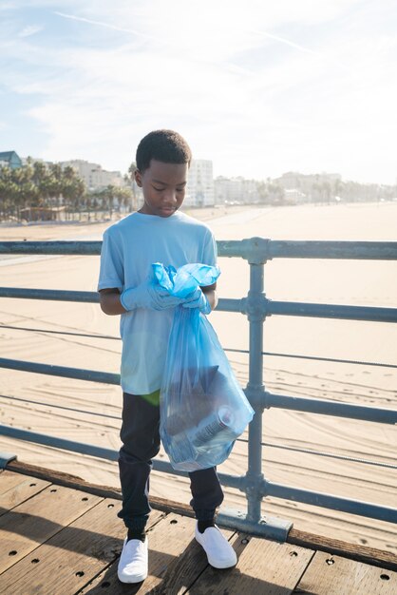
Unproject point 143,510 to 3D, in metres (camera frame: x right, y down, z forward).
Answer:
(-0.20, 0.80, 2.06)

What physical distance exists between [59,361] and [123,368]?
6.42 m

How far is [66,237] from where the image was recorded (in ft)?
127

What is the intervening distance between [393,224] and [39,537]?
132 feet

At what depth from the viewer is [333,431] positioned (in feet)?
17.4

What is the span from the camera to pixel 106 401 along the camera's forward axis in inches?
239

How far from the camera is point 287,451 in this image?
4.96 metres

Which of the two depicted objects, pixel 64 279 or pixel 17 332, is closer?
pixel 17 332

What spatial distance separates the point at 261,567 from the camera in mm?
2016

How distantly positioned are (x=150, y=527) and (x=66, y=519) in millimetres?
381

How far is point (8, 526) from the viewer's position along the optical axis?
2.33 m

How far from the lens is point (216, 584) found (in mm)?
1927

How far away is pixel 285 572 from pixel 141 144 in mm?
1587

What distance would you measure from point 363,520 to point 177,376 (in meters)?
2.75

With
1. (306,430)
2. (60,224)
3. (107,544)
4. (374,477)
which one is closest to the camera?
(107,544)

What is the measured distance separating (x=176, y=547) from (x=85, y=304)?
10413 millimetres

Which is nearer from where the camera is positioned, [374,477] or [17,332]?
[374,477]

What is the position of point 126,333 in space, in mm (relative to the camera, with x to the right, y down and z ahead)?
(-250, 124, 1925)

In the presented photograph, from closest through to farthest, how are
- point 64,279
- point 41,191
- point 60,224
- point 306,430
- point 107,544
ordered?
1. point 107,544
2. point 306,430
3. point 64,279
4. point 60,224
5. point 41,191

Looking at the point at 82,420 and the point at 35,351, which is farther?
the point at 35,351

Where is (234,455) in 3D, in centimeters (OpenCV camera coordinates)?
(31, 138, 480)

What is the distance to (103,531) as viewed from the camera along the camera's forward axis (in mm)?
2264

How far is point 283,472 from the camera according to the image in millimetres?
4547
